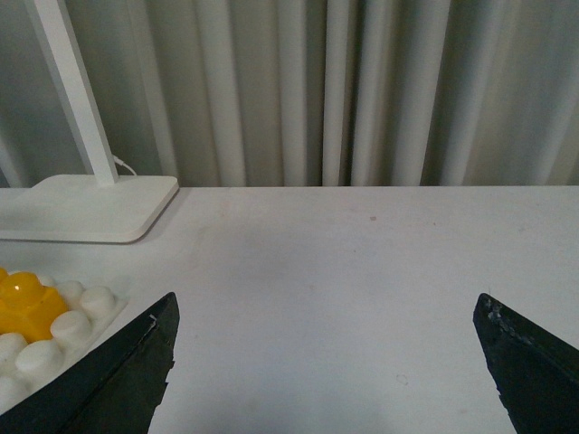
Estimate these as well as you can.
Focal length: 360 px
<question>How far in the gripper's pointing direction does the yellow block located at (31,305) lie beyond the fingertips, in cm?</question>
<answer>13.2</answer>
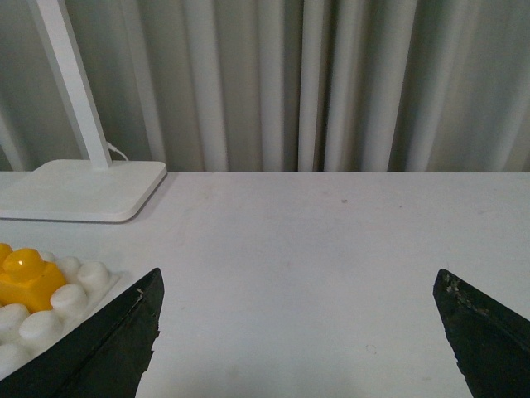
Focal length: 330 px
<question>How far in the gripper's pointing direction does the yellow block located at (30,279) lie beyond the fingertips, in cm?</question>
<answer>13.3</answer>
